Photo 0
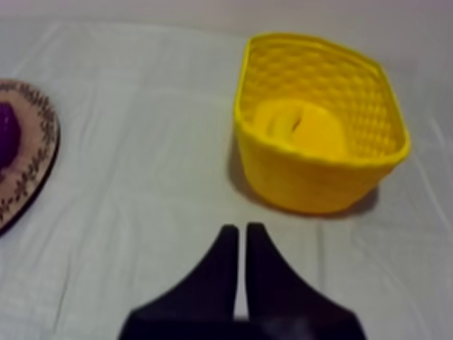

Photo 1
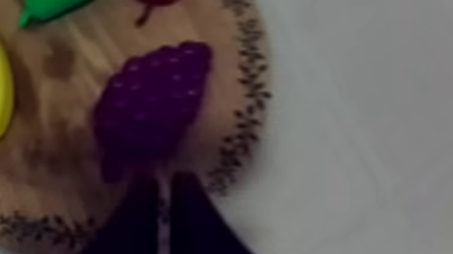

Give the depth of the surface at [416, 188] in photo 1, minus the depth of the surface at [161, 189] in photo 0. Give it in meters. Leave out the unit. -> 0.074
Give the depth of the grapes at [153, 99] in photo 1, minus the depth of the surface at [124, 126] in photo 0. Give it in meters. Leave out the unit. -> -0.065
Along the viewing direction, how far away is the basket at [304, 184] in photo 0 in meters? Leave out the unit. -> 0.317
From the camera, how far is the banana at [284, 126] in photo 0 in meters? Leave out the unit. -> 0.446
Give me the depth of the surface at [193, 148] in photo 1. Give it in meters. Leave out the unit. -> 0.396
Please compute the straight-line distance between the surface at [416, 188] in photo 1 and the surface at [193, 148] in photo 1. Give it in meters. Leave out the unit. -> 0.198
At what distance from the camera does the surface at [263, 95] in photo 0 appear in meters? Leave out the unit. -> 0.465
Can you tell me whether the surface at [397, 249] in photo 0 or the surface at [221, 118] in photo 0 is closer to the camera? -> surface at [397, 249] in photo 0
